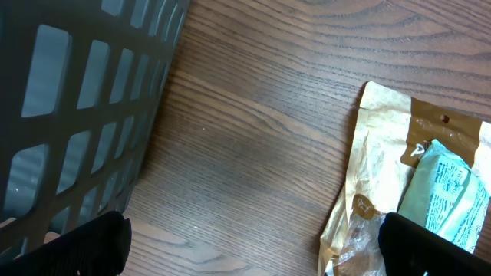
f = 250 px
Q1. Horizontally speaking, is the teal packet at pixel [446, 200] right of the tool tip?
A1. Yes.

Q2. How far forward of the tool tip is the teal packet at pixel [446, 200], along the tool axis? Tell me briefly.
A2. About 8.0 cm.

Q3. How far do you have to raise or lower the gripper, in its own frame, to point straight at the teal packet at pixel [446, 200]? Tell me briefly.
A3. Shift 5.5 cm down.

